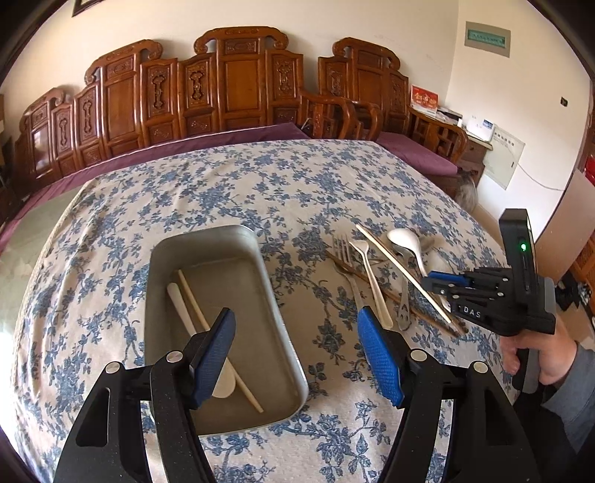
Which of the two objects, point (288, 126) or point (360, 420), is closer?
point (360, 420)

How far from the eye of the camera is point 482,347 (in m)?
0.209

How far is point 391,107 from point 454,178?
2.204 ft

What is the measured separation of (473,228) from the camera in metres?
0.404

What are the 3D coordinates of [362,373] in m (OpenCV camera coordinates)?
(0.065, 0.119, 0.198)

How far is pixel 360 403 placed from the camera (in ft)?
0.577

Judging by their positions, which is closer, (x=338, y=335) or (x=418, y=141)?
(x=338, y=335)

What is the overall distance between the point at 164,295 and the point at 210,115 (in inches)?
45.63

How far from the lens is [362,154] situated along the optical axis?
24.38 inches

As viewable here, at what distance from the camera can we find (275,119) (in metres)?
1.139

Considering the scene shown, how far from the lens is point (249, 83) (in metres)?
0.978

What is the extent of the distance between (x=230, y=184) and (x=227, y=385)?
37.1 cm

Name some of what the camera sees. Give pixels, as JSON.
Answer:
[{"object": "metal tray", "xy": [277, 316]}]

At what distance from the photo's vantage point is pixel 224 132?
3.379 feet

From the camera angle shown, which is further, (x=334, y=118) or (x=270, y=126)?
(x=270, y=126)

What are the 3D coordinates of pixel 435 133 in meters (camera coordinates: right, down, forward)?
(0.882, -0.758, 1.115)

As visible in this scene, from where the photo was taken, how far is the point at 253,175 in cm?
46.5

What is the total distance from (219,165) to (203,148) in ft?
1.706
